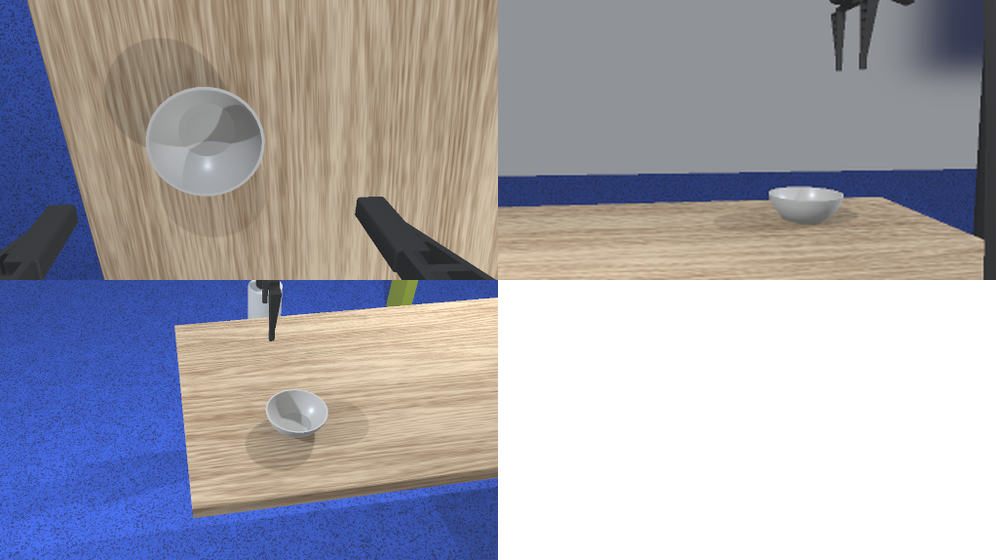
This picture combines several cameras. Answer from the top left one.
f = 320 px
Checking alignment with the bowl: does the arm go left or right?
left
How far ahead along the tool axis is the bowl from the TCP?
about 22.8 centimeters
